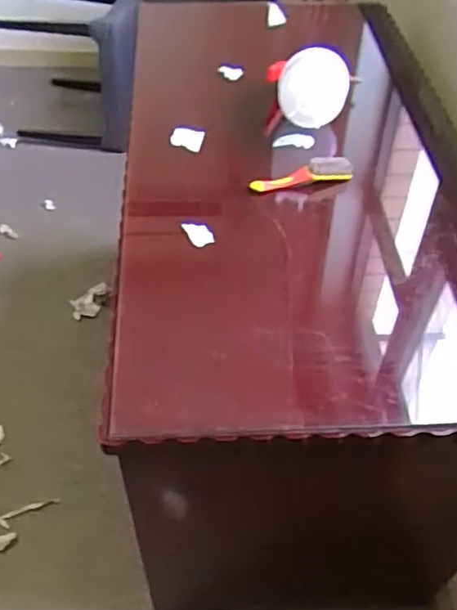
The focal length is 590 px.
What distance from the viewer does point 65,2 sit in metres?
2.424

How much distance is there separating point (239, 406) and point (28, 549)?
88.6 cm

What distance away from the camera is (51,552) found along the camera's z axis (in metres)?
1.293

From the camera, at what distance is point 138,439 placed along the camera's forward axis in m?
0.646

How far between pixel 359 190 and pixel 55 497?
6.359 ft

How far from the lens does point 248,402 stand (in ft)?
2.219

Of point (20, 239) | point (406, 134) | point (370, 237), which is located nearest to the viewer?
point (20, 239)

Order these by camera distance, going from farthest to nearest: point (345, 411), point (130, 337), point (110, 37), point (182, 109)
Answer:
point (110, 37) > point (182, 109) > point (130, 337) > point (345, 411)

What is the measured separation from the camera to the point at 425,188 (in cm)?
249.2

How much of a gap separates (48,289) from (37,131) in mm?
860

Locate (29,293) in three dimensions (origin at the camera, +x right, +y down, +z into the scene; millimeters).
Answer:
(-589, -32, 1742)

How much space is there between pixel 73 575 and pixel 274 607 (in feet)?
1.431

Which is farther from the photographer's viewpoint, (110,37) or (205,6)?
(110,37)

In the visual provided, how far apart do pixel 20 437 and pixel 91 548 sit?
34.9cm

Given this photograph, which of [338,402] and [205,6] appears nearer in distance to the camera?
[338,402]

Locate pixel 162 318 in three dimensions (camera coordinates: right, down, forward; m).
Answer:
(-0.089, 0.018, 0.792)

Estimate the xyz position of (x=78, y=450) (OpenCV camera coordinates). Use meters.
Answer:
(-0.373, 0.362, 1.451)

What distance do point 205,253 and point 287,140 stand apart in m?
0.327

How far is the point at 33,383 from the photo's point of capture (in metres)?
1.583

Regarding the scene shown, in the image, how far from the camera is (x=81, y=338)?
1679 millimetres

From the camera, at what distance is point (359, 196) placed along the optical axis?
2717 mm

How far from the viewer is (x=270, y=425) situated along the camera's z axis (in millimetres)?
656

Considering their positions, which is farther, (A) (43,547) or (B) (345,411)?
(A) (43,547)
